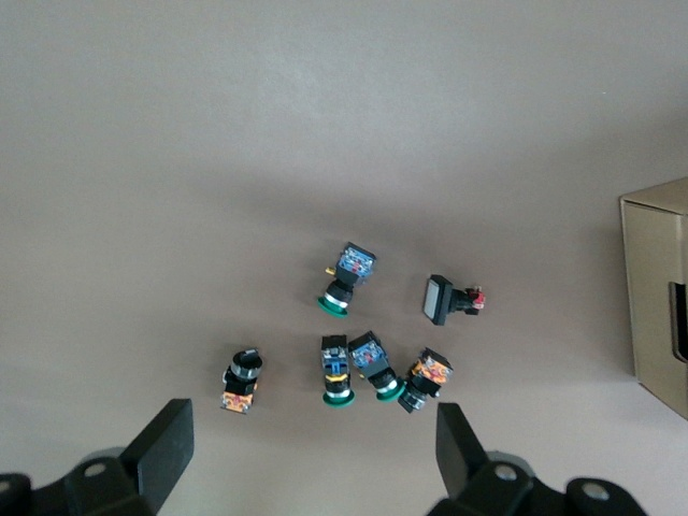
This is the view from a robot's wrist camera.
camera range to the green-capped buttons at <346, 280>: 0.450 m
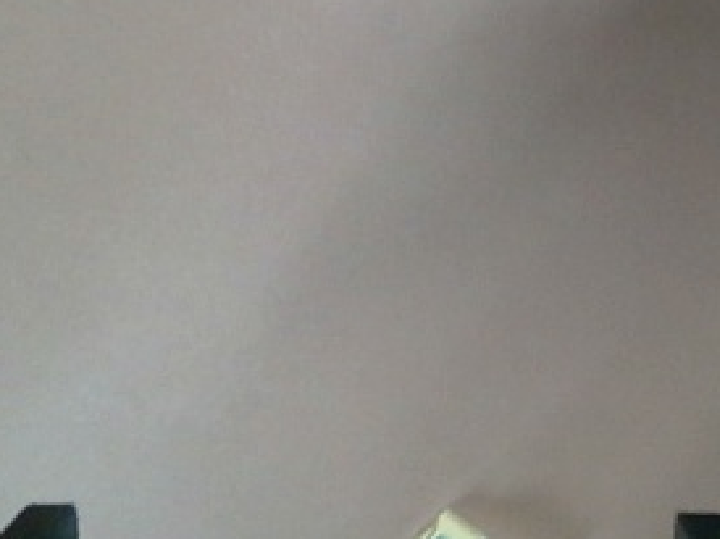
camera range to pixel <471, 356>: 0.407 m
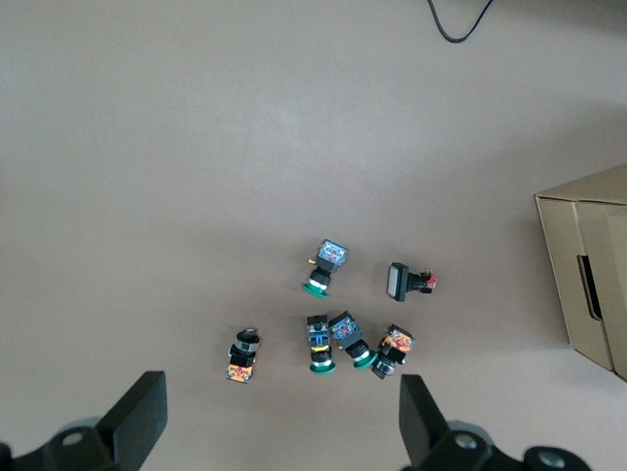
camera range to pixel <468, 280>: 0.581 m
